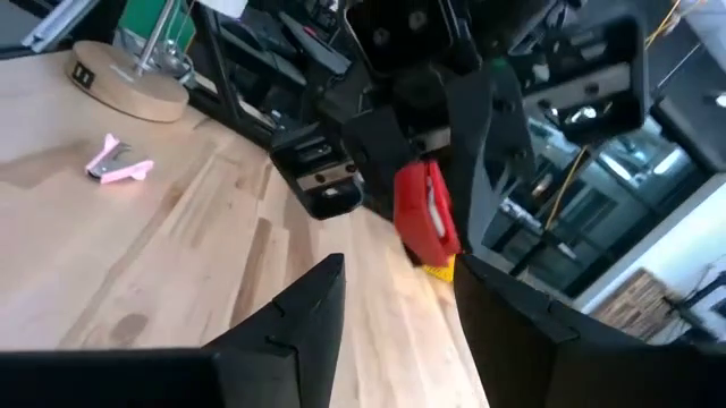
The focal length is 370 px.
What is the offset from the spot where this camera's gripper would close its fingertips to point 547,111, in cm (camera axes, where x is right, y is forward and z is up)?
(7.4, 6.8, 6.3)

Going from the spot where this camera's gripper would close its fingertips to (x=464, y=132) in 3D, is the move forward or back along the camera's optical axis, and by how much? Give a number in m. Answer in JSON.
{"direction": "forward", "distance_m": 0.048}

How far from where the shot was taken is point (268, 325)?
0.211 ft

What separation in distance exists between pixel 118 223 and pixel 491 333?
0.341 meters

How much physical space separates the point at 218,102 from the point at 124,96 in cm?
18.5

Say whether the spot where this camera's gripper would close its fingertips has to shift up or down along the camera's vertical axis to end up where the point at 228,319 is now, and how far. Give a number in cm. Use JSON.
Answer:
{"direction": "down", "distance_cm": 7.9}

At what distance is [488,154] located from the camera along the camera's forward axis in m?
0.174

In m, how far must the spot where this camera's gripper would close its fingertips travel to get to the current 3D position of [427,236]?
0.015

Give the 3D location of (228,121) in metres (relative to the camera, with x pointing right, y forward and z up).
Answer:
(-0.243, 0.623, 0.139)

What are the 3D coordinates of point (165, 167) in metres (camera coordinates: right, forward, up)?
(-0.240, 0.425, 0.042)

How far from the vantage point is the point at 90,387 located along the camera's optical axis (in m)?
0.036

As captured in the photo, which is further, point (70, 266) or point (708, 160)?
point (708, 160)

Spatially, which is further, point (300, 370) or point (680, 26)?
point (680, 26)

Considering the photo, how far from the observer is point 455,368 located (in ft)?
1.518

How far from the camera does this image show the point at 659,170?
172.62 inches

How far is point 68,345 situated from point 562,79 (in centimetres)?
31.1

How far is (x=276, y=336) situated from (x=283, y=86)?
41.10 inches

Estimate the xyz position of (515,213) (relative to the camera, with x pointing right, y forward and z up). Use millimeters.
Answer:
(1082, 2761, -77)

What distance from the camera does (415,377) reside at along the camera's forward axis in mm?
399

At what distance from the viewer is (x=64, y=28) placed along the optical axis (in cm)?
47.7

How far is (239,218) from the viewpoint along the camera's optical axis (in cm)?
43.7

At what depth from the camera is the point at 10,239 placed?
0.812 ft

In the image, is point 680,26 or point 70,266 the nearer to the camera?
point 70,266

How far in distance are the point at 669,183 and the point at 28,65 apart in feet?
18.673

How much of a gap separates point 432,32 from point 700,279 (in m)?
6.220

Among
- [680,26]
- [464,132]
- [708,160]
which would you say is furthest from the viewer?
[708,160]

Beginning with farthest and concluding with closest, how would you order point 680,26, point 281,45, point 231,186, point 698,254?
point 698,254 → point 680,26 → point 281,45 → point 231,186
